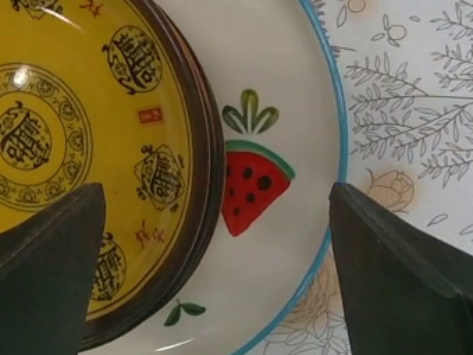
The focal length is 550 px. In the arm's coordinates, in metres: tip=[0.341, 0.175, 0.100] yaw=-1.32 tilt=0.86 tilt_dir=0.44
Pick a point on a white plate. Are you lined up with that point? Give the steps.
White plate: pixel (262, 64)
Going straight down, the gripper lands at: (255, 169)
Gap right in the image ≈ 0.003 m
Gap up in the image ≈ 0.040 m
Image right, in the arm's axes = (cos(yaw), sin(yaw)) = (cos(-1.32), sin(-1.32)) = (0.248, -0.969)
Image up, in the arm's axes = (-sin(yaw), cos(yaw)) = (0.969, 0.248)
Move = gap right * image right + gap up * image up = 0.003 * (0.248, -0.969) + 0.040 * (0.969, 0.248) = (0.040, 0.007) m
New position = tip + move = (0.341, 0.175) + (0.040, 0.007) = (0.381, 0.182) m
Distance to move = sqrt(0.040^2 + 0.007^2) = 0.041 m
Lined up (within 0.02 m)? 0.041 >= 0.02, so no
